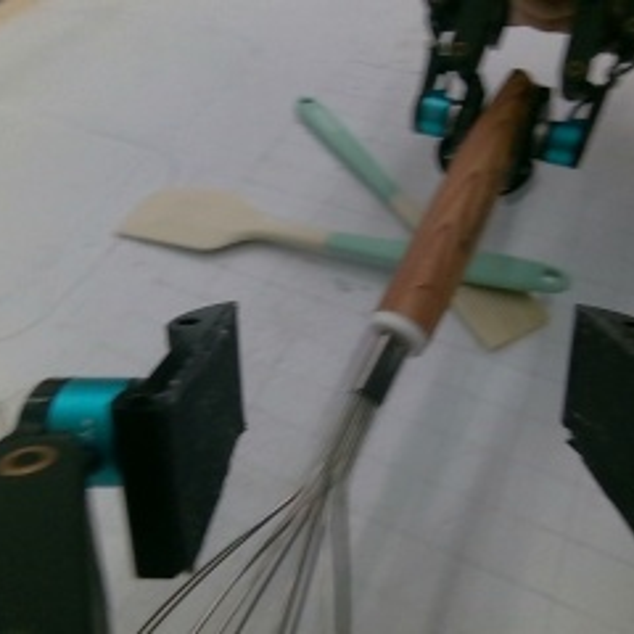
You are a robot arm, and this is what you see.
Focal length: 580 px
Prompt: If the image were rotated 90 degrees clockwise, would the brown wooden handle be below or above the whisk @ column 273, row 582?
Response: Below

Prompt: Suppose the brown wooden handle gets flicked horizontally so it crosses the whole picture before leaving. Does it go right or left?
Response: Left

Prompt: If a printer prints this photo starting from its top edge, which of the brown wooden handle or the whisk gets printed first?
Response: The brown wooden handle

